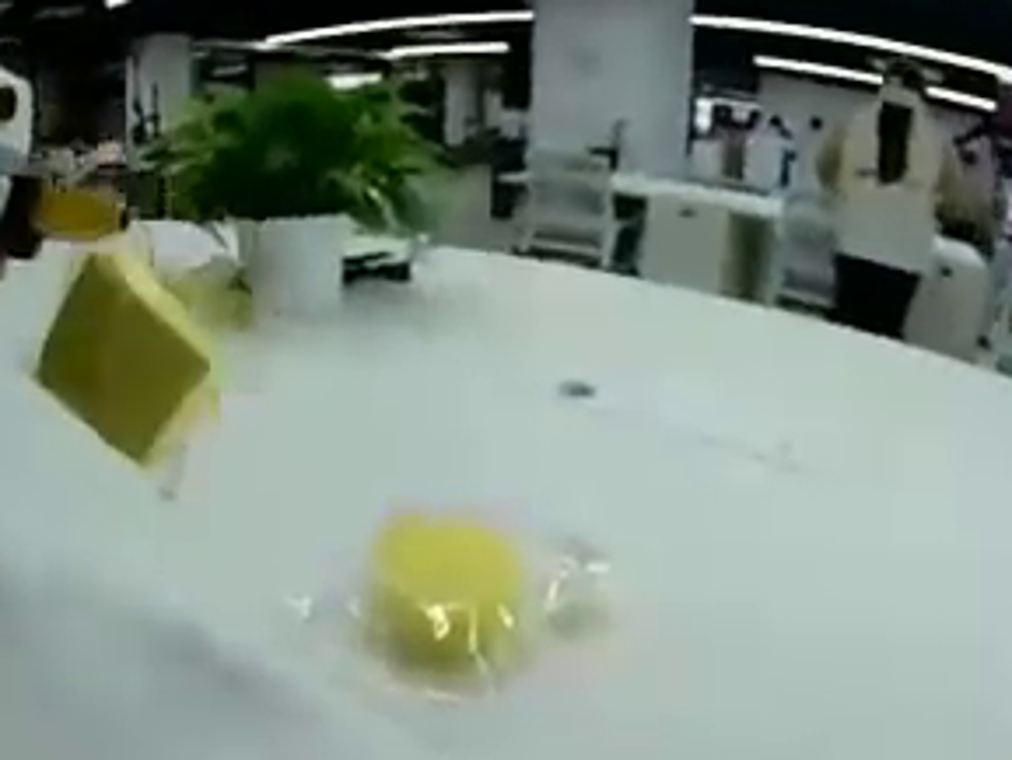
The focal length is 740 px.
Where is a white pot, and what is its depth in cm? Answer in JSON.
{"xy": [288, 257], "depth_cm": 88.7}
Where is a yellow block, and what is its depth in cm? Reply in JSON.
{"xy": [127, 358], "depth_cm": 30.2}
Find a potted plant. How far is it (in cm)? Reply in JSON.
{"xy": [299, 159], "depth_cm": 82.5}
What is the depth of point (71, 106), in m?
4.83
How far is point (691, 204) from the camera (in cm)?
289.3
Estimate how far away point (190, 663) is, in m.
0.35
